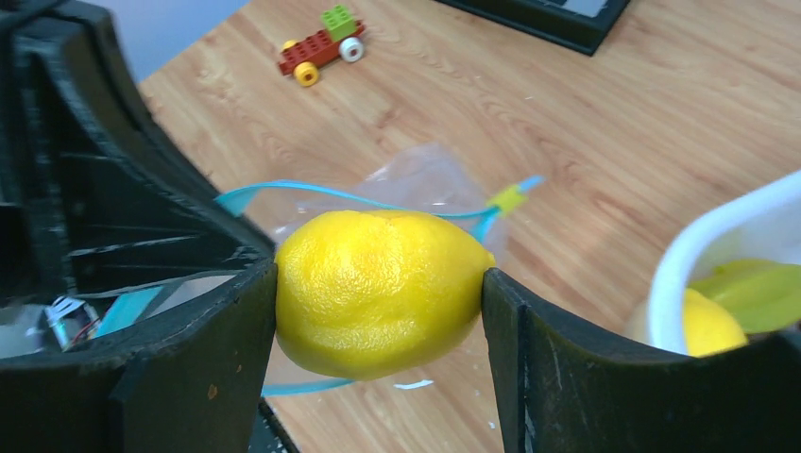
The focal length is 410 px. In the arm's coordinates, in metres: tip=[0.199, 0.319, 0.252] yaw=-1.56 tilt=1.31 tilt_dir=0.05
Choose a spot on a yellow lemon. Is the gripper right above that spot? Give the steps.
Yellow lemon: pixel (382, 269)
Spot straight below the gripper: (380, 273)
Error right in the picture: about 0.005 m
Error up in the picture: about -0.006 m
Picture right, in the arm's axes = (cos(yaw), sin(yaw)) = (cos(-1.56), sin(-1.56)) = (0.011, -1.000)
Picture up, in the arm's axes = (-sin(yaw), cos(yaw)) = (1.000, 0.011)
Move = error right * picture right + error up * picture up = 0.005 * (0.011, -1.000) + (-0.006) * (1.000, 0.011) = (-0.006, -0.005) m
Target = tip + move = (0.199, 0.319) + (-0.006, -0.005) = (0.193, 0.314) m
Length of the move = sqrt((-0.006)^2 + (-0.005)^2) = 0.008 m
Lined up (within 0.02 m)? 0.008 < 0.02, so yes
